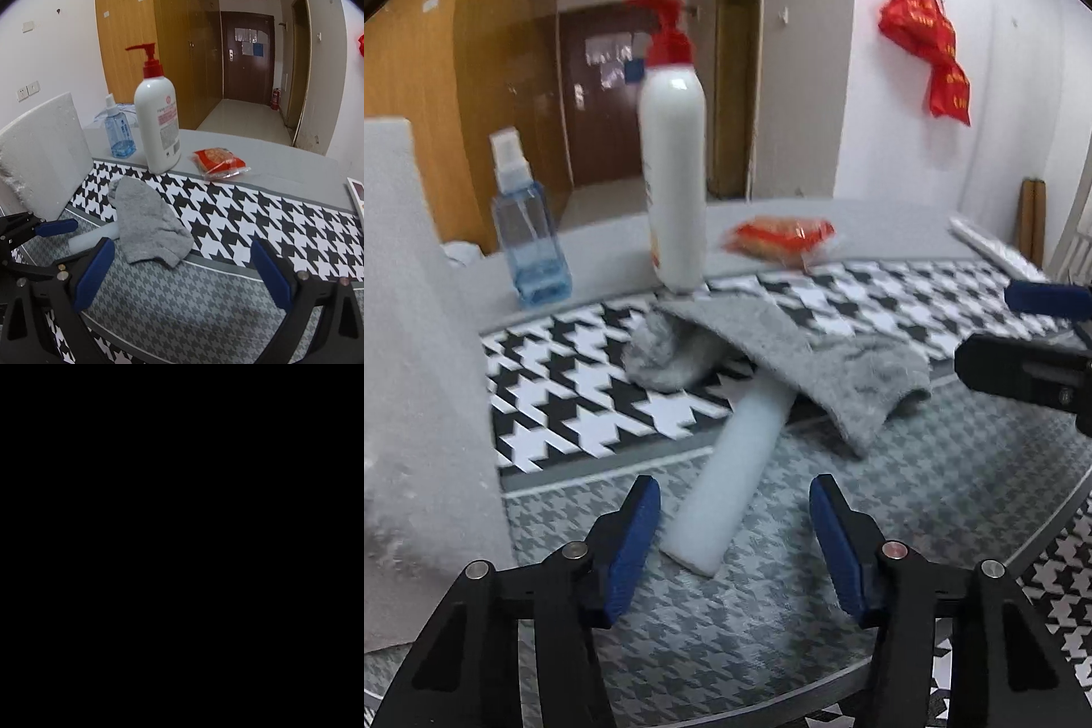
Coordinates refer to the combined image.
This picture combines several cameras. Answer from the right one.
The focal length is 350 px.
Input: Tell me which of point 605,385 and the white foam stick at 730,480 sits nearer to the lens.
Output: The white foam stick at 730,480 is in front.
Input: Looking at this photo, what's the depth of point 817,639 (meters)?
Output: Point 817,639 sits about 0.089 m away.
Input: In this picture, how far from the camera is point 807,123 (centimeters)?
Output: It's about 117.2 cm away.
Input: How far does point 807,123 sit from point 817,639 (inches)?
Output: About 61.7 in apart.
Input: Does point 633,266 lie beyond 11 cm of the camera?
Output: yes
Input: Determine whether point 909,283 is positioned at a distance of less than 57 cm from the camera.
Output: yes
